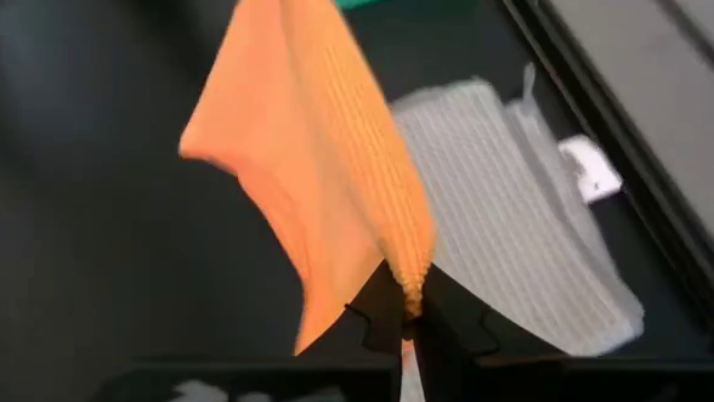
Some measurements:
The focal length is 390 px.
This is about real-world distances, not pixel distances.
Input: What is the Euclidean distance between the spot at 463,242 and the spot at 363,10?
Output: approx. 229 millimeters
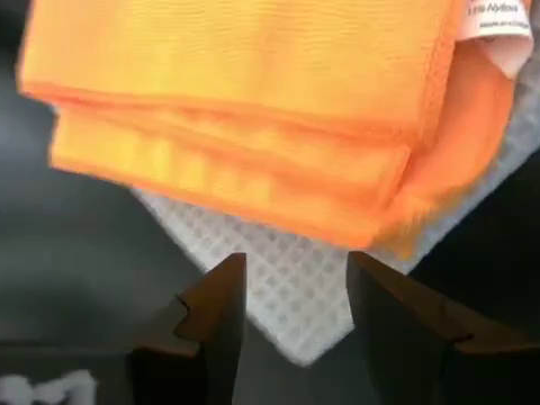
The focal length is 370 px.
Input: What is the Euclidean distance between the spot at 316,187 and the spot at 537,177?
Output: approx. 70 millimeters
